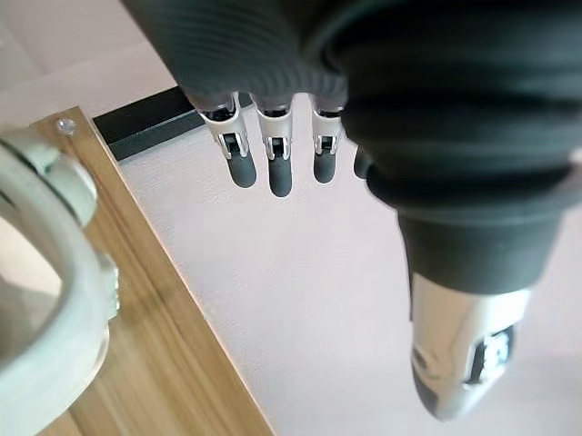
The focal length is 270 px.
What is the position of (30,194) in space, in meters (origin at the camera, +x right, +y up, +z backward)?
(-0.075, 0.009, -0.077)

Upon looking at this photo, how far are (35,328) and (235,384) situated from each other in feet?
0.260

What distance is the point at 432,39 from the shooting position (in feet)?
0.130

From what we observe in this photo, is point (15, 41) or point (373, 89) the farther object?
point (15, 41)

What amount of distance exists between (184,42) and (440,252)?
0.072 meters

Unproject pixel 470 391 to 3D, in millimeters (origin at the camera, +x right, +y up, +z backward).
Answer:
(41, -40, -66)

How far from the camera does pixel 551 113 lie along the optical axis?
0.136 feet

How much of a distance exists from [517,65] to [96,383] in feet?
0.499

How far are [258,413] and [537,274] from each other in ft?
0.372

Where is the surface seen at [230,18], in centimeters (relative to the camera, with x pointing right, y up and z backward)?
(-1.4, 4.3, -5.7)

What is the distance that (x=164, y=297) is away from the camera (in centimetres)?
11.9

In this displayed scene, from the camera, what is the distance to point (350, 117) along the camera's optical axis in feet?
0.181

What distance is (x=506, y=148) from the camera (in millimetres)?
43

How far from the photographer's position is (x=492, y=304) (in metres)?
0.060

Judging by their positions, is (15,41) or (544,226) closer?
(544,226)

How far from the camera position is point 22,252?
105 mm

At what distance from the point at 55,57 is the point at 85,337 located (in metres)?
0.192

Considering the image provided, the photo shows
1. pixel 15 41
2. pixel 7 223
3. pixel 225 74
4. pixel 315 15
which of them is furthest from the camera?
pixel 15 41

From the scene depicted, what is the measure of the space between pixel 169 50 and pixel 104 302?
0.069 meters

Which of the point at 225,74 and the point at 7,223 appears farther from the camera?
the point at 7,223

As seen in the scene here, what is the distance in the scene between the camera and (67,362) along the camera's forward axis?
0.063 meters

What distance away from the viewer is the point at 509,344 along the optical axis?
0.279 ft

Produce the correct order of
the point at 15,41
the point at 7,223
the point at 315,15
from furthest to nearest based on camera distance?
the point at 15,41, the point at 7,223, the point at 315,15
